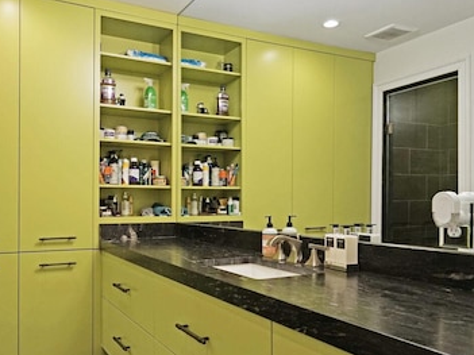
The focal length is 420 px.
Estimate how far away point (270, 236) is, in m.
1.917
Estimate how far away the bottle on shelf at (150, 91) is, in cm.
284.2
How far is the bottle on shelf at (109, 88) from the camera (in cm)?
267.8
